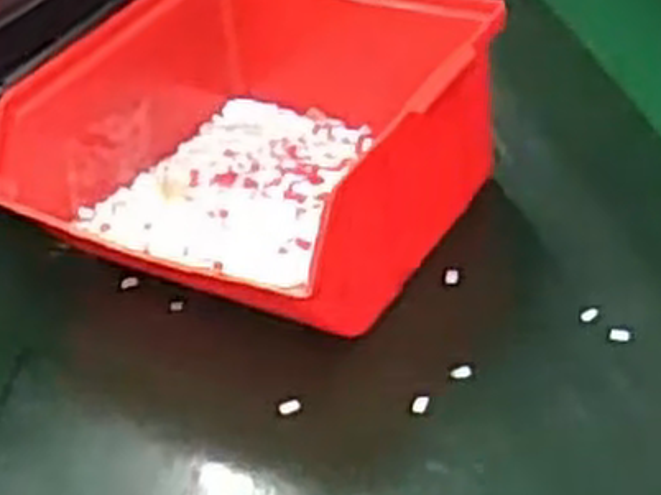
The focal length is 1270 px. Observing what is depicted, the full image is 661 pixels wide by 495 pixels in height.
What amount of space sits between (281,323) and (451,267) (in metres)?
0.057

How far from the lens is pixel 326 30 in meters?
0.453

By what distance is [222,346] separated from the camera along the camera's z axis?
39.3 centimetres

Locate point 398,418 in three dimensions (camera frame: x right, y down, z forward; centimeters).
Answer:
(1.9, 4.8, 36.0)

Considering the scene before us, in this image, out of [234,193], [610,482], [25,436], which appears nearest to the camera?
[610,482]

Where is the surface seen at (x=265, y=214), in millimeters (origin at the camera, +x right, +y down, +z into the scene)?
(-22, -11, 429)

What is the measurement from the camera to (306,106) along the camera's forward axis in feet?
1.563

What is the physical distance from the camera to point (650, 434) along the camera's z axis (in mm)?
349

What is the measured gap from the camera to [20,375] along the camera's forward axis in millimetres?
393

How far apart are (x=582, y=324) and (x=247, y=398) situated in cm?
10.3

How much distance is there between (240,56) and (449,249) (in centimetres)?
12.1

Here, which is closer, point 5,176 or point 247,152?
point 5,176

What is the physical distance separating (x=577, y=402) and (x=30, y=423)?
0.157 metres

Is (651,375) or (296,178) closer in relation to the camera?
(651,375)

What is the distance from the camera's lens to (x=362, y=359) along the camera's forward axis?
0.380 meters

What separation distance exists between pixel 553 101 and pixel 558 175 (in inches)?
1.58

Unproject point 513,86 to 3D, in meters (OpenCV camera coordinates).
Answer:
(0.071, -0.063, 0.488)

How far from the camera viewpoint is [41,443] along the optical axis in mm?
370

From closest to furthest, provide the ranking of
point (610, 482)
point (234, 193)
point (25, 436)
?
point (610, 482) → point (25, 436) → point (234, 193)

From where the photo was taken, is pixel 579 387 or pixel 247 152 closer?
pixel 579 387

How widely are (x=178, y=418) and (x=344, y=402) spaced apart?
0.048m

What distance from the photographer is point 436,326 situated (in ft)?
1.276

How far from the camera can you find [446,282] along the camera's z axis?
404 millimetres
